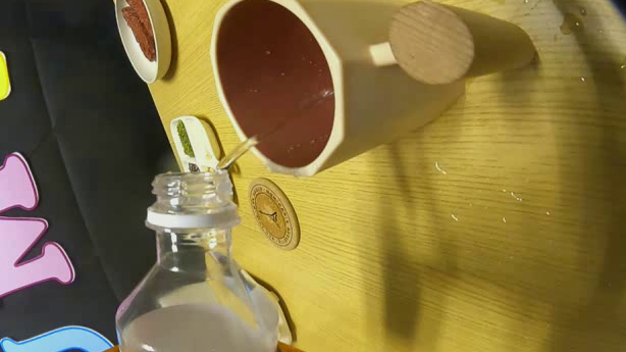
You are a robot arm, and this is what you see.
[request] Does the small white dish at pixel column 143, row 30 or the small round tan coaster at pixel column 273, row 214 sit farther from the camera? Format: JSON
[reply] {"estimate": "small white dish"}
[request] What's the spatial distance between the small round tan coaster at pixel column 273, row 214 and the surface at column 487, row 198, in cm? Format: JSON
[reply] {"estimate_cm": 28}
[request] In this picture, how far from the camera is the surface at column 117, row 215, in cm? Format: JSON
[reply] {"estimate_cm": 64}
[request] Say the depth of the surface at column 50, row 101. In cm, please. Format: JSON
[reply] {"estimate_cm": 58}
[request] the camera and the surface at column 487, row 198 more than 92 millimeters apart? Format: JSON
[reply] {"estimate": true}
